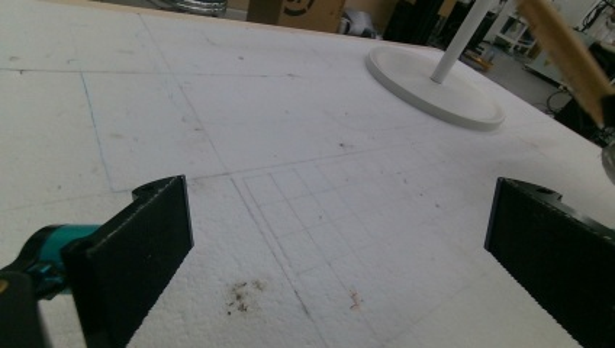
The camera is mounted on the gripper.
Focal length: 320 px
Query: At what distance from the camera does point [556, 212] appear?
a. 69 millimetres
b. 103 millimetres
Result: a
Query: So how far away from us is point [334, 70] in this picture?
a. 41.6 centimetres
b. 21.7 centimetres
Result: a
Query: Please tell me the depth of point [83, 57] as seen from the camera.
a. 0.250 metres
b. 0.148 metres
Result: a
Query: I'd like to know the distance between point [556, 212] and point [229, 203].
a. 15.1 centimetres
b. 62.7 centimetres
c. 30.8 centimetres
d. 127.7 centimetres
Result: a
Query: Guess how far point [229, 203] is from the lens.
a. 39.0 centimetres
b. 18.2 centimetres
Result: b
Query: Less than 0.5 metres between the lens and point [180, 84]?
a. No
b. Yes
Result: b
